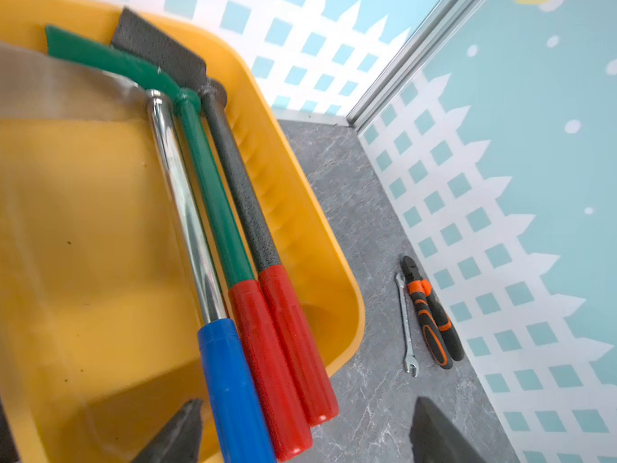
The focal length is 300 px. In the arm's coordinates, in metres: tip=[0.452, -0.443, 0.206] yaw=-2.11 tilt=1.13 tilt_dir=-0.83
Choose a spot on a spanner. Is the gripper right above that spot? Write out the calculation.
Spanner: at (406, 325)
Where the gripper would land: (178, 446)
Offset right in the picture ≈ 0.276 m
Offset up in the picture ≈ 0.142 m
Picture right, in the arm's axes = (cos(yaw), sin(yaw)) = (cos(-2.11), sin(-2.11)) = (-0.513, -0.858)
Picture up, in the arm's axes = (-sin(yaw), cos(yaw)) = (0.858, -0.513)
Move = offset right × picture right + offset up × picture up = 0.276 × (-0.513, -0.858) + 0.142 × (0.858, -0.513) = (-0.020, -0.310) m
Goal = tip + move = (0.452, -0.443) + (-0.020, -0.310) = (0.432, -0.753) m
Distance to move = √((-0.020)² + (-0.310)²) = 0.311 m
Lined up (within 0.02 m)? 0.311 ≥ 0.02, so no
